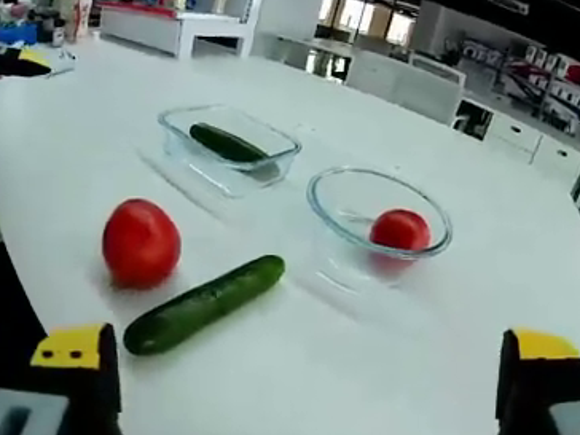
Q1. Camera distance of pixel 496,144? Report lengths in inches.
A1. Maybe 78 in.

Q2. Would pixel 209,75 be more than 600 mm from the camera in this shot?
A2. yes

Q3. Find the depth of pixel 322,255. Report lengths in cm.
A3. About 37 cm.

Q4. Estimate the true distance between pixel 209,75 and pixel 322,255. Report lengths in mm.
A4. About 766 mm apart.

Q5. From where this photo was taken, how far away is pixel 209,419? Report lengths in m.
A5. 0.20 m from the camera.

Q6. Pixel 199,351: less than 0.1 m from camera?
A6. no

